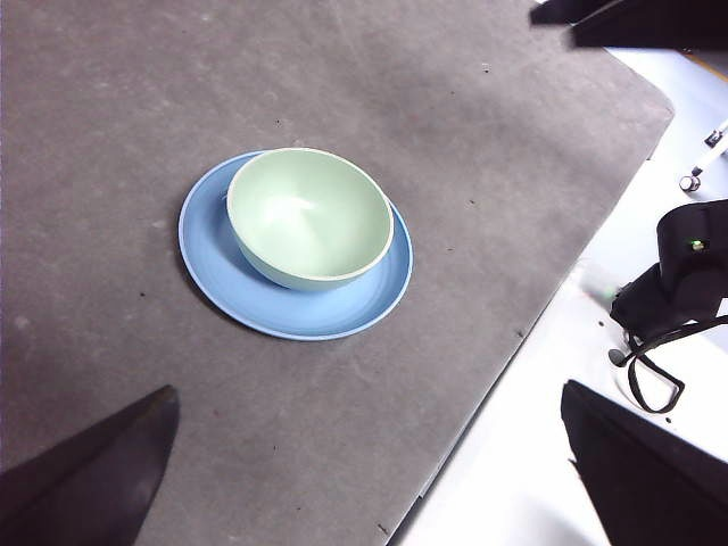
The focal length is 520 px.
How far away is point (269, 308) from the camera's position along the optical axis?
41.8cm

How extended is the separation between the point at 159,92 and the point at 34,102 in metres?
0.110

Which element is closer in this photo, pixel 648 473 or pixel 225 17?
pixel 648 473

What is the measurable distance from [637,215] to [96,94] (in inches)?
24.49

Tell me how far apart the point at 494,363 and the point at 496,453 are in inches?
3.12

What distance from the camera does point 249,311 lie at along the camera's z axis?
1.341ft

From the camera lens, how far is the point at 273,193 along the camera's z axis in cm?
45.9

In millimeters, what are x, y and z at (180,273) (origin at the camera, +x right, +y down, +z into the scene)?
(-156, 0, 420)

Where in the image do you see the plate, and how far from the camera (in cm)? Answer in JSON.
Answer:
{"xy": [375, 300], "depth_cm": 44.9}

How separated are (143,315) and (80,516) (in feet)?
1.077

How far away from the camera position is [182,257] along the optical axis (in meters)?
0.429

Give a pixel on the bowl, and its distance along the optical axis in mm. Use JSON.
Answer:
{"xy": [309, 216], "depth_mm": 476}

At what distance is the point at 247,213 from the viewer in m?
0.437

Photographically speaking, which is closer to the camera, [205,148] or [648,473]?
[648,473]

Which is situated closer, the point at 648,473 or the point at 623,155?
the point at 648,473

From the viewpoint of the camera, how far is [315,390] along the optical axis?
399mm

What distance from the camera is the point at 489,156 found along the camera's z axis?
2.056 ft

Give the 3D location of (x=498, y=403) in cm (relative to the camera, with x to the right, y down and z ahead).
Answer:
(10.8, 11.1, 44.4)

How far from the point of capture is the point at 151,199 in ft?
1.480
